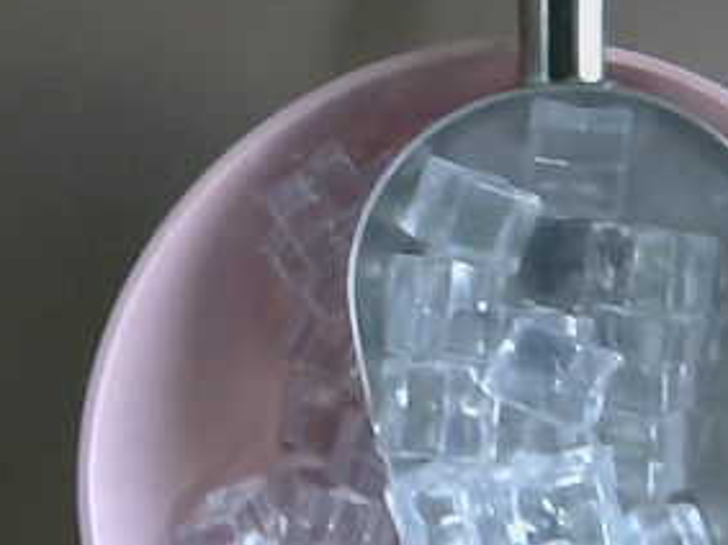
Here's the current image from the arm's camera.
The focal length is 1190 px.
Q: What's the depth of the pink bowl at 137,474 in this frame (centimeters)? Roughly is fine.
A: 28
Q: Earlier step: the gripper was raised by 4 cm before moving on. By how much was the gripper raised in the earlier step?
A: 4 cm
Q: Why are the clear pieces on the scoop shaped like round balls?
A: They aren't round balls; the clear pieces are shaped like cubes.
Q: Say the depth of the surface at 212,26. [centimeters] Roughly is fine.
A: 37
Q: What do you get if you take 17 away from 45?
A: Taking 17 away from 45 leaves 28.
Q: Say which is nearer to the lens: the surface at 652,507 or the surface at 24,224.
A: surface at 652,507
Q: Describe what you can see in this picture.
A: A metal scoop holding clear, ice-like cubes sits over a pink bowl that has more of the cubes in it, against a dark greyish-brown background.
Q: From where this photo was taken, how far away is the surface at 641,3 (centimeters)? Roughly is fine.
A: 37
